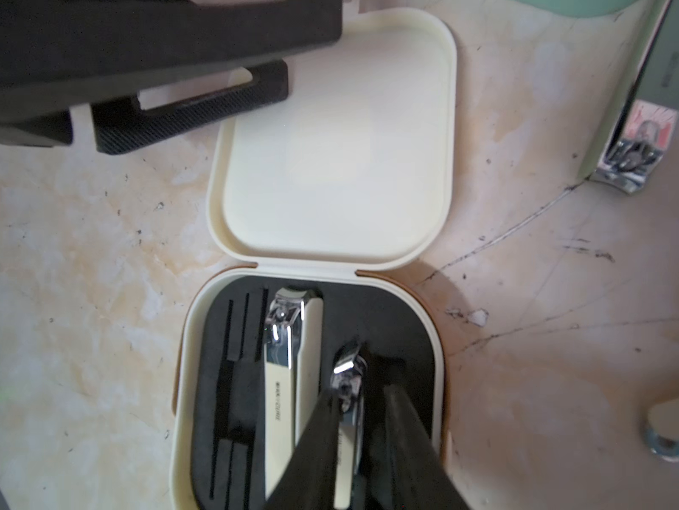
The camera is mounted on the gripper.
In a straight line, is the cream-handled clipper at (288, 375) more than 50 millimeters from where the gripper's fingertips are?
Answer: no
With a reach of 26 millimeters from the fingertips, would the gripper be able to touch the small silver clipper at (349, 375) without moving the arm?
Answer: yes
